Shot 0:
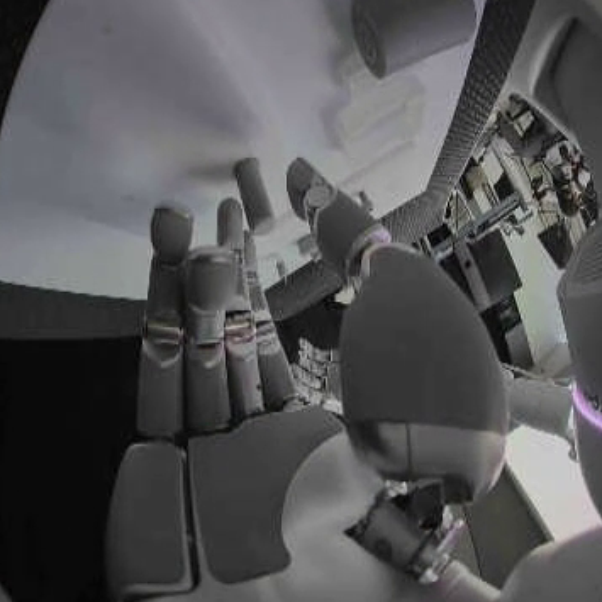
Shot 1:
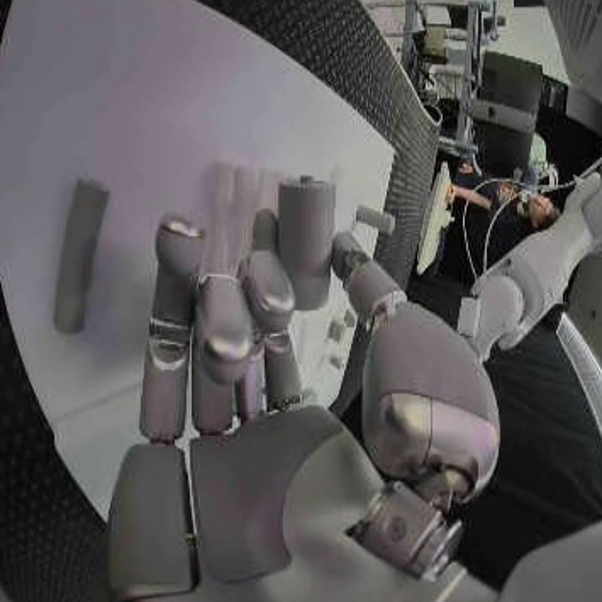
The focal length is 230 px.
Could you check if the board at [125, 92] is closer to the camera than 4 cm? No
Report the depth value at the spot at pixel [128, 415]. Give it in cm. Depth: 11.5 cm.
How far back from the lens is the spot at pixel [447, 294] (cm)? 225.2 cm or so.
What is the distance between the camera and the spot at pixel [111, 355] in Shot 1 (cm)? Roughly 9.8 cm from the viewpoint.
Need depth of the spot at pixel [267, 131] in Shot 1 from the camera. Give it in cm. Somewhere near 12.7 cm.
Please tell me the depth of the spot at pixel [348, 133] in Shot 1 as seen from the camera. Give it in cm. Looks like 19.1 cm.
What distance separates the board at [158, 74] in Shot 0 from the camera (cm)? That's 6.8 cm.
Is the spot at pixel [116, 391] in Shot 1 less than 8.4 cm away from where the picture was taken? No
